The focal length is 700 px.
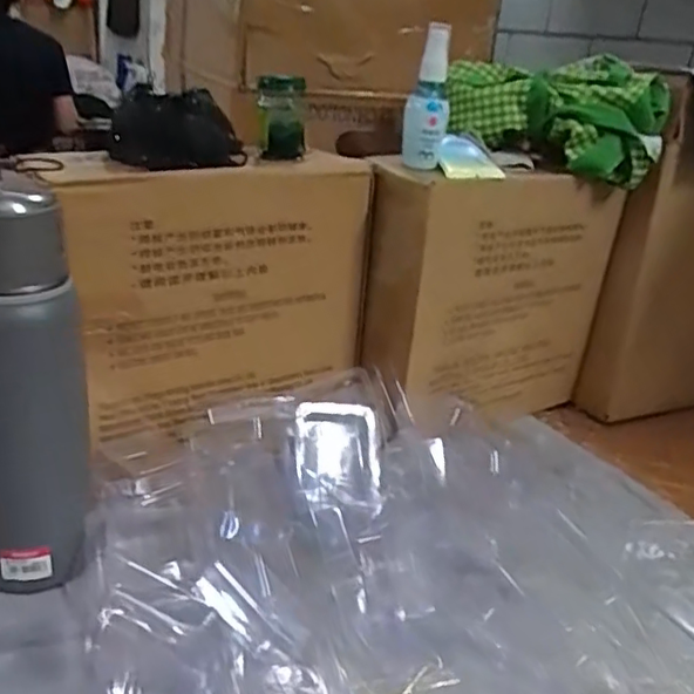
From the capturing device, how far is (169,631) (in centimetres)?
44.5

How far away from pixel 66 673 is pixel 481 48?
0.80 metres

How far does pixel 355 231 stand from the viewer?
0.63m

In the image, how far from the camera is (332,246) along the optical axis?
0.62 meters

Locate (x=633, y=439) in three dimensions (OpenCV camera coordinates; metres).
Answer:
(0.330, 0.106, 0.811)

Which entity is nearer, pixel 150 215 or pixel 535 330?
pixel 150 215

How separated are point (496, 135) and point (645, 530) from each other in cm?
40.7

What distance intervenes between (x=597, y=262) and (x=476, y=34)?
32.5 centimetres

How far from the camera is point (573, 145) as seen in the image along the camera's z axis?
2.222 ft

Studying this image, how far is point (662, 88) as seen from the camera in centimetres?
68.3

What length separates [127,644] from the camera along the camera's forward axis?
439 millimetres

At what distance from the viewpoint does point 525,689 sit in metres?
0.44

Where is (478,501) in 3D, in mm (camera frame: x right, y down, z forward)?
(110, 128, 587)

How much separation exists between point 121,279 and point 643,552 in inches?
18.96

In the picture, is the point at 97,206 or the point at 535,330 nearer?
the point at 97,206

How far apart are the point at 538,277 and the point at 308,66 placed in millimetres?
373

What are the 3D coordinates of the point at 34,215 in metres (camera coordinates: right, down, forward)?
(-0.183, -0.077, 0.412)

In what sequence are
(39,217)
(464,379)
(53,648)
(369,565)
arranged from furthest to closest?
(464,379)
(369,565)
(53,648)
(39,217)

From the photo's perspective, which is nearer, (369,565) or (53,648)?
(53,648)

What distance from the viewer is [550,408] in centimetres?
84.2

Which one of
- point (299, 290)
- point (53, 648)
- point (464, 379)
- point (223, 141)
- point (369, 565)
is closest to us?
point (53, 648)

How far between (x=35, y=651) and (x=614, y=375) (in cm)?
64.4

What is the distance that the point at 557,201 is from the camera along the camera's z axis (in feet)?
2.26
